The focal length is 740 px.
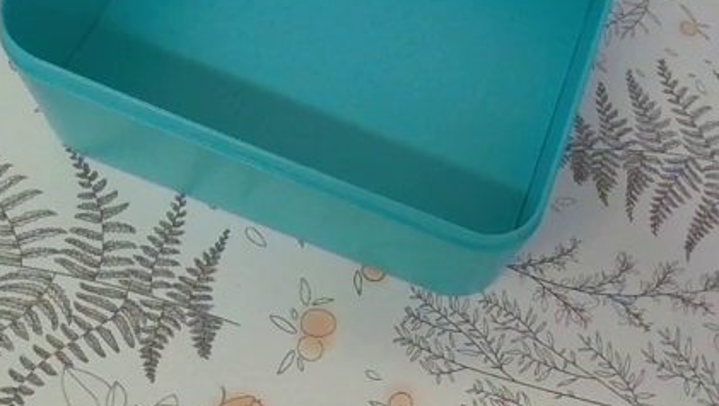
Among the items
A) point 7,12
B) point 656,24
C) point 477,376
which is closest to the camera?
point 7,12

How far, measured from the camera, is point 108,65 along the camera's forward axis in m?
0.312

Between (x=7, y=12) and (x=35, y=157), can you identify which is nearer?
(x=7, y=12)

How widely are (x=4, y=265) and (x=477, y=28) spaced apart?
210mm

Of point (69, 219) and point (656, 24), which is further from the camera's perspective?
point (656, 24)

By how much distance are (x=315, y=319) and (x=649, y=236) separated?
14.7 centimetres

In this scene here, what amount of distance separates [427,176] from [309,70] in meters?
0.066

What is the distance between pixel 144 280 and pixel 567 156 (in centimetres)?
17.8

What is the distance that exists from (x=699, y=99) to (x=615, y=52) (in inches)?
1.83

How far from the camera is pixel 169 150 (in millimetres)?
261

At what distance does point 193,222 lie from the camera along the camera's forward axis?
291 millimetres

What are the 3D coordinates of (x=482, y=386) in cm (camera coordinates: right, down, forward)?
(4.7, 7.0, 27.3)

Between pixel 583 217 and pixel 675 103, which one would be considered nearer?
pixel 583 217

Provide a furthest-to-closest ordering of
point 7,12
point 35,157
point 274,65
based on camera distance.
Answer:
point 274,65 > point 35,157 > point 7,12

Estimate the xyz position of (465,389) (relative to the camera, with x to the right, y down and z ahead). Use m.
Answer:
(0.040, 0.071, 0.272)

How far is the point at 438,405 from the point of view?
26.9 cm

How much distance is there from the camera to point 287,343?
27.4 cm

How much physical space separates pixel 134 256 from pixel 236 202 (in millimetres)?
42

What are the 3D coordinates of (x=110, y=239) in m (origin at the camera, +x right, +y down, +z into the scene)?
(-0.089, 0.014, 0.285)

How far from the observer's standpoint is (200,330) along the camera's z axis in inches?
10.80

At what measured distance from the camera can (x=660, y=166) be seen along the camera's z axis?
1.044ft

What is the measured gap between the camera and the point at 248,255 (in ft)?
0.941

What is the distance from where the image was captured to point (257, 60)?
319 mm
